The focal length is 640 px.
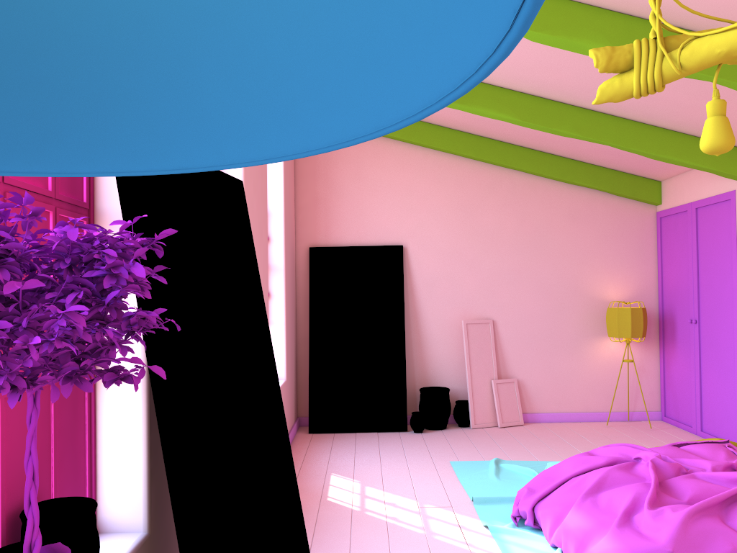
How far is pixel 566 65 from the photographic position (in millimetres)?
5240

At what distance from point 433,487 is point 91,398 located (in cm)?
350

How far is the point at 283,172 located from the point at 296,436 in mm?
2960

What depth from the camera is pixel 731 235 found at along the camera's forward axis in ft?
20.8

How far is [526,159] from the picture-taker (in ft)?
25.5

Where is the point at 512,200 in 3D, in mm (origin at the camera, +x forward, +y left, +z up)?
(7909, -1779, 1032)

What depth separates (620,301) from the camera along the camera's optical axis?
7670 mm

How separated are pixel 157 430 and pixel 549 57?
4.24m

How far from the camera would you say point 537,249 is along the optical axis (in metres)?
7.90

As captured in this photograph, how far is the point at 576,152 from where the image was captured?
7.47m

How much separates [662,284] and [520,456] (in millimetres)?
3128

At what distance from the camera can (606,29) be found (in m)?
4.22

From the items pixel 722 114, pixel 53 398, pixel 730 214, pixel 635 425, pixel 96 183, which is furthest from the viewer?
pixel 635 425

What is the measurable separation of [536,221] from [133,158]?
7.79 meters

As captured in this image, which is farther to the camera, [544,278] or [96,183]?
[544,278]

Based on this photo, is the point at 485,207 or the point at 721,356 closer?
the point at 721,356

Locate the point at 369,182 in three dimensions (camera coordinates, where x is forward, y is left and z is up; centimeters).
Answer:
(790, -1, 125)

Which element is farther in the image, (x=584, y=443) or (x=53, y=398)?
(x=584, y=443)

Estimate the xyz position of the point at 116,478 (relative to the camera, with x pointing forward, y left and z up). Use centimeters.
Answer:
(244, 96, -74)

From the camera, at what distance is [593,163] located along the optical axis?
776 cm

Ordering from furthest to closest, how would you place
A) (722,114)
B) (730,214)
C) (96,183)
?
1. (730,214)
2. (96,183)
3. (722,114)

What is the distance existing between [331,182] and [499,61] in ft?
25.4

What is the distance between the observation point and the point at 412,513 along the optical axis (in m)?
4.67
